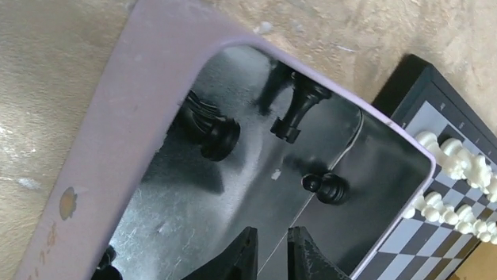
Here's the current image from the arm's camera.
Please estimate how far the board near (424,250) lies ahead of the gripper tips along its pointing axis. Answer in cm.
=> The board near (424,250): 6.6 cm.
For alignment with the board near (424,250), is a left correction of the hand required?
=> No
